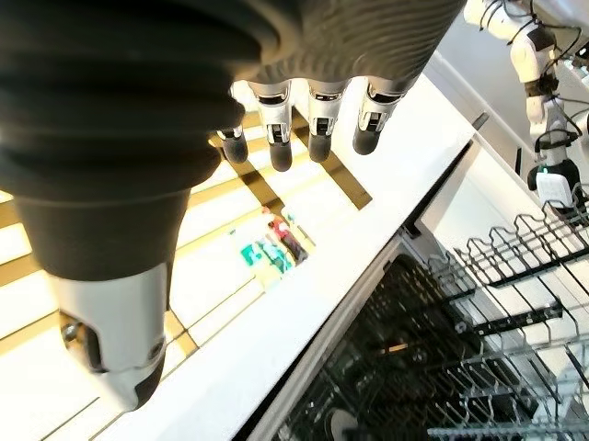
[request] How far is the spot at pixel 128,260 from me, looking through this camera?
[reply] 59 mm
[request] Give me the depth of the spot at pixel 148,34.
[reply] 46 mm
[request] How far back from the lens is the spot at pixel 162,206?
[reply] 58 mm
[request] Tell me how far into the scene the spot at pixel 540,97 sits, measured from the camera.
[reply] 619 mm
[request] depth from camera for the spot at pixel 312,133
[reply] 172 mm
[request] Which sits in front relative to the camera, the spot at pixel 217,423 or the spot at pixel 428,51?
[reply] The spot at pixel 428,51
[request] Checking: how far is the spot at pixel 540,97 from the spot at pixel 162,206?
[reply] 851 mm
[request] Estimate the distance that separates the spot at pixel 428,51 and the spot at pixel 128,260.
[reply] 98 mm
